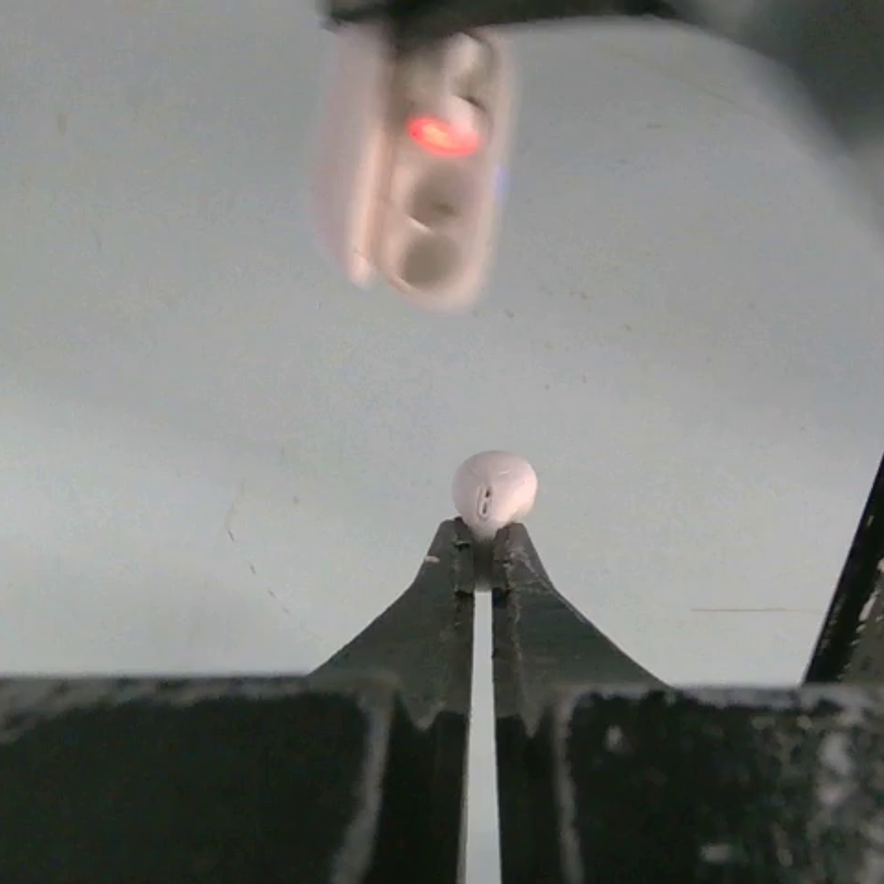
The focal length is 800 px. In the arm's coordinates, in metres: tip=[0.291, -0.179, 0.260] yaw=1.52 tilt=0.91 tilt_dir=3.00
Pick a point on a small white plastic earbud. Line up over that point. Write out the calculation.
Small white plastic earbud: pixel (494, 477)
Spot straight below the gripper: (440, 501)
Offset right in the image ≈ 0.000 m
Offset up in the image ≈ 0.013 m
Image right, in the arm's axes = (cos(yaw), sin(yaw)) = (cos(1.52), sin(1.52)) = (0.051, 0.999)
Image up, in the arm's axes = (-sin(yaw), cos(yaw)) = (-0.999, 0.051)
Move = offset right * image right + offset up * image up = 0.000 * (0.051, 0.999) + 0.013 * (-0.999, 0.051) = (-0.013, 0.001) m
New position = tip + move = (0.291, -0.179) + (-0.013, 0.001) = (0.278, -0.178) m
Length of the move = sqrt((-0.013)^2 + 0.001^2) = 0.013 m
Already lined up (within 0.02 m)? 0.013 < 0.02, so yes
